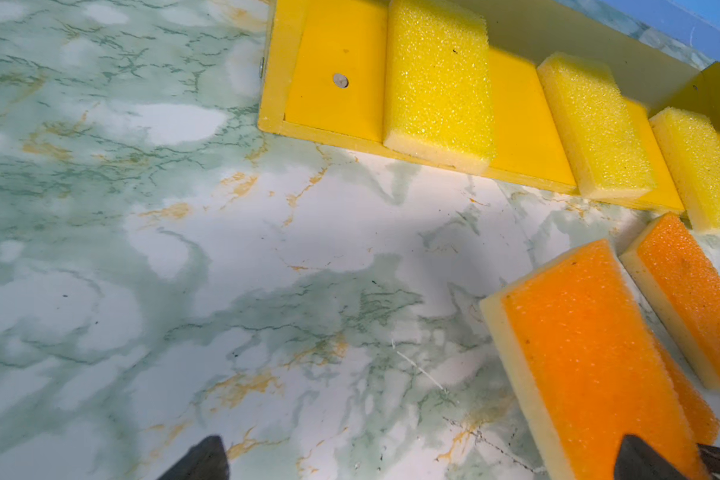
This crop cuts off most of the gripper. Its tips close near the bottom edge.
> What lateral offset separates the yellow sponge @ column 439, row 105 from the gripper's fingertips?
Right by 1.7 centimetres
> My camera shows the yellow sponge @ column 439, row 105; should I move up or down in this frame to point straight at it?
Up
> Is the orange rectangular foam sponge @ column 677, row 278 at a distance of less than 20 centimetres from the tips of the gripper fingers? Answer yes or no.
No
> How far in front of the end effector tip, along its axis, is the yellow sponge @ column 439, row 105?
About 18.9 centimetres
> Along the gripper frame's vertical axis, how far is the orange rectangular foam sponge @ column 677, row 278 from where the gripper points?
Down by 8.3 centimetres
